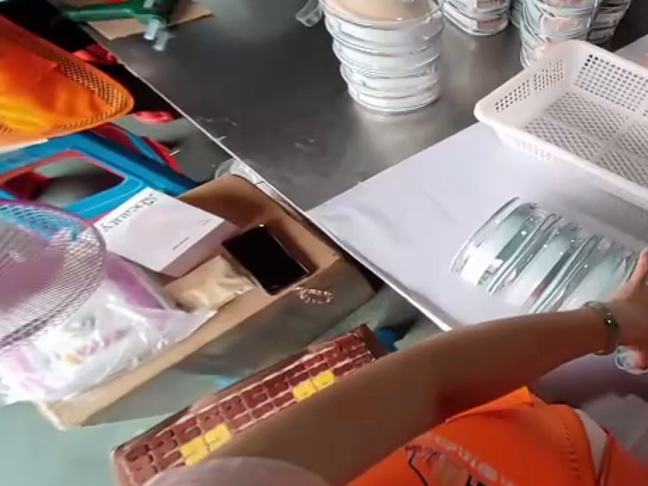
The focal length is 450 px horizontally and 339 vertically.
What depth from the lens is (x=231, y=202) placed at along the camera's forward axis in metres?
1.155

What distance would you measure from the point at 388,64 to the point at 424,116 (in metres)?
0.186

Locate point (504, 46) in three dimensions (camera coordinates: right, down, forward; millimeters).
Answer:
(353, -587, 905)

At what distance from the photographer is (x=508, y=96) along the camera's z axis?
65.2 cm

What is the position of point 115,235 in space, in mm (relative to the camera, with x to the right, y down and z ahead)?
(-346, -36, 1122)

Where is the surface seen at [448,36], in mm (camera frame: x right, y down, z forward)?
(225, -604, 929)

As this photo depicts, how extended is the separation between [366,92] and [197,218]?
0.451 metres

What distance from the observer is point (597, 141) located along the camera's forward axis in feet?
2.182

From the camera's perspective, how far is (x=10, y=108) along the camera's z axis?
1266mm

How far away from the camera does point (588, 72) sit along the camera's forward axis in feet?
2.173

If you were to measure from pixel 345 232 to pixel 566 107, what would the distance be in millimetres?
478

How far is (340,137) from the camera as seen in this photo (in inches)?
32.15

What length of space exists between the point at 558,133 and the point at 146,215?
79.7cm

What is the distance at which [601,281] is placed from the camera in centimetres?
47.4

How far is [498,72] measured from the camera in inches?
37.57

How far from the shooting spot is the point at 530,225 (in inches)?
20.56

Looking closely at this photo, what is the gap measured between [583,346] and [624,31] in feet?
3.322
